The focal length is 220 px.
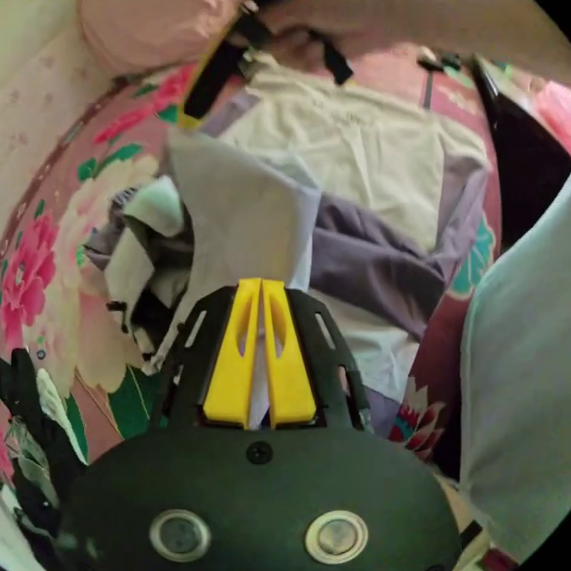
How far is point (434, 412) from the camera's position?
0.253m

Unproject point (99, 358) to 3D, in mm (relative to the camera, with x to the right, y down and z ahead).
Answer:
(-370, 152, 327)

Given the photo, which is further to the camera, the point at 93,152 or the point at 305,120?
the point at 93,152

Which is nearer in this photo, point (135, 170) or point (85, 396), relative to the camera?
point (85, 396)

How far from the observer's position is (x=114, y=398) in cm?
30.0

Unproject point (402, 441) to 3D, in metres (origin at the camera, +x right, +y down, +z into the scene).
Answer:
(0.174, 0.221, 0.247)

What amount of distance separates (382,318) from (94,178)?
892 mm

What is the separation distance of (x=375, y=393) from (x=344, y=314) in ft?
0.316

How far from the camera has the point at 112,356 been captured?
0.325 m

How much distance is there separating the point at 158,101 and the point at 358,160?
855mm

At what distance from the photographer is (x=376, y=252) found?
246 millimetres

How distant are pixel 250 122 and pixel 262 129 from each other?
5.3 centimetres

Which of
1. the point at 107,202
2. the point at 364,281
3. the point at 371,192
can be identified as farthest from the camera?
the point at 107,202

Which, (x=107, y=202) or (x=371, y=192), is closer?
(x=371, y=192)

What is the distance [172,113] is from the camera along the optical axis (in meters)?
0.537

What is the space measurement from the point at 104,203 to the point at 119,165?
0.152 metres

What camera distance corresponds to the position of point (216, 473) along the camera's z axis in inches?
1.57

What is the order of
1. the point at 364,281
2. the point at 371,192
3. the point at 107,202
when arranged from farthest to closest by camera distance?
the point at 107,202
the point at 371,192
the point at 364,281

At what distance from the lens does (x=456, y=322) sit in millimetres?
283

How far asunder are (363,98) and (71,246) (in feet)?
2.912

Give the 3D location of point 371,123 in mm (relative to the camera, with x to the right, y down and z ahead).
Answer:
(194, -344, 382)

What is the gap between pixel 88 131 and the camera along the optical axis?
2.234 feet

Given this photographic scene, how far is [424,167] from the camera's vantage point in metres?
0.342
